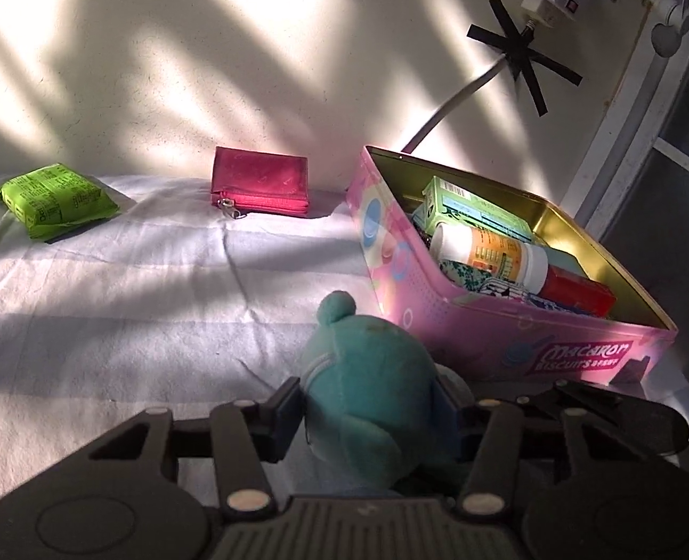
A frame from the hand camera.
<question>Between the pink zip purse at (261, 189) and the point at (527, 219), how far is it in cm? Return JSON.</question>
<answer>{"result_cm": 39.6}</answer>
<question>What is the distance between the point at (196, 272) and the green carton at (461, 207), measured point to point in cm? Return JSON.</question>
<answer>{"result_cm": 25.8}</answer>
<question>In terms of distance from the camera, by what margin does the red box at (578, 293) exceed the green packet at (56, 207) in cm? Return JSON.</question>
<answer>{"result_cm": 7.8}</answer>
